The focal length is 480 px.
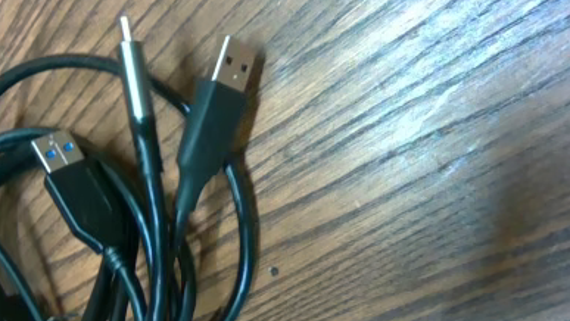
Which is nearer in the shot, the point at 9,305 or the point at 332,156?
the point at 332,156

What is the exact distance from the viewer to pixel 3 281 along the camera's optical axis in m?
0.196

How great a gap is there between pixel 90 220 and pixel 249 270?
0.051 metres

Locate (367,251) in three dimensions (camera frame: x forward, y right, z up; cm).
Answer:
(13.4, 2.2, -2.5)

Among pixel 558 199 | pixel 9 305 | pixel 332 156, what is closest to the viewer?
pixel 558 199

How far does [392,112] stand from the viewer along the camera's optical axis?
0.425 ft

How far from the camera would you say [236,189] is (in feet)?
0.477

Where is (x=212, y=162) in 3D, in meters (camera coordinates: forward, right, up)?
(0.141, -0.022, -0.001)

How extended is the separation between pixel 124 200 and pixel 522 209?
0.368ft

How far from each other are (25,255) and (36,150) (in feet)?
0.236

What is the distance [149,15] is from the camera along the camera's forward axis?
6.23 inches

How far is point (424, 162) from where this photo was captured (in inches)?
5.01

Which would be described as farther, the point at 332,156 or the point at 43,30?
the point at 43,30

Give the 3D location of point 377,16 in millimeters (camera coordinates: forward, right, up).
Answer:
(130, 24, 37)

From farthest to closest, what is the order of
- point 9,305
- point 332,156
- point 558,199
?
point 9,305 → point 332,156 → point 558,199

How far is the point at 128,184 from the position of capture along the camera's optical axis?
0.150 m

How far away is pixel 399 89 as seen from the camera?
0.421 feet

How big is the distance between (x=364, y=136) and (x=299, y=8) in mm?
41

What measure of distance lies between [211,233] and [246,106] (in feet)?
0.140

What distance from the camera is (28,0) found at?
7.12 inches

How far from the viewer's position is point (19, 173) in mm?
184

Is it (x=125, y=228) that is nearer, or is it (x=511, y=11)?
(x=511, y=11)

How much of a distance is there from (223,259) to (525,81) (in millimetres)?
97
